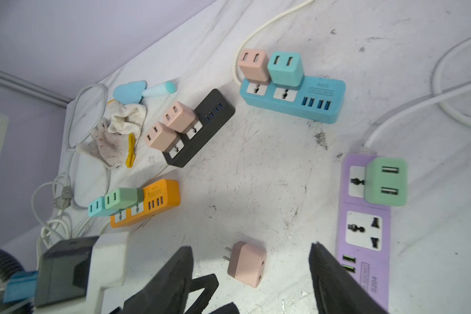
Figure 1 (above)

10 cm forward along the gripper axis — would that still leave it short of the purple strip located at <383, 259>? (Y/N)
N

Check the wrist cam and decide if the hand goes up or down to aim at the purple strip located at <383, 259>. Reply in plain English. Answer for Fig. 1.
Needs to go down.

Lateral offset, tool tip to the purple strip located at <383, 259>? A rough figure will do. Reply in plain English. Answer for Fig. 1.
14 cm to the right, approximately.

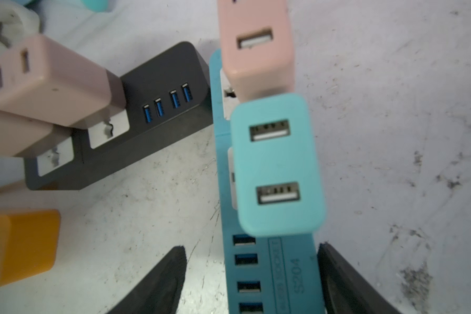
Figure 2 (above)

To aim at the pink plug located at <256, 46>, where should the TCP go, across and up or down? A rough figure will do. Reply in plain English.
Translate 0 cm to the right and 9 cm up.

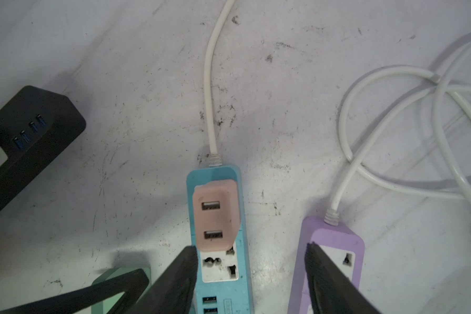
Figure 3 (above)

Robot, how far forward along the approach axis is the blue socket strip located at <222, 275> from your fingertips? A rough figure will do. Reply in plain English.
4 cm ahead.

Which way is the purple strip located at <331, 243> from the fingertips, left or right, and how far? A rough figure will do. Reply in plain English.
I'd say 8 cm to the right.

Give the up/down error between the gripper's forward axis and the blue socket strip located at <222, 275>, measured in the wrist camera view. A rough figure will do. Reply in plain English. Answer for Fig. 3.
You need 8 cm down.

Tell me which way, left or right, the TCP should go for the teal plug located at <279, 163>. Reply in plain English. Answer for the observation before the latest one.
Right, that's it.

